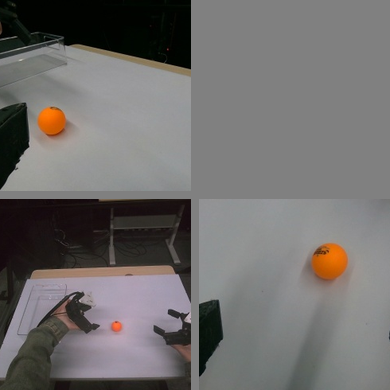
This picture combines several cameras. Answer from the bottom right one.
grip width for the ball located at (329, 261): 3.9 cm
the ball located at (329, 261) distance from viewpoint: 18.1 cm
